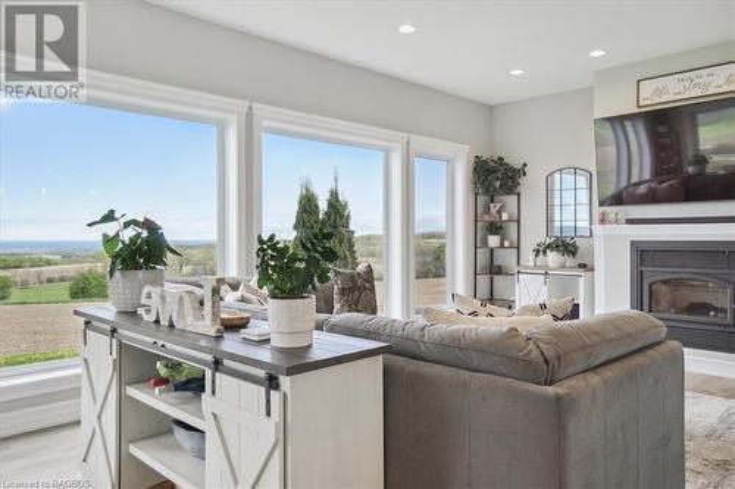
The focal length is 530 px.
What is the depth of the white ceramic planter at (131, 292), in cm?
248.8
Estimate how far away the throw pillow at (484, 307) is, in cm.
246.9
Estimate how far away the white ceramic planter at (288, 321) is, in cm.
173.1
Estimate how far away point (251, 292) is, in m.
3.538
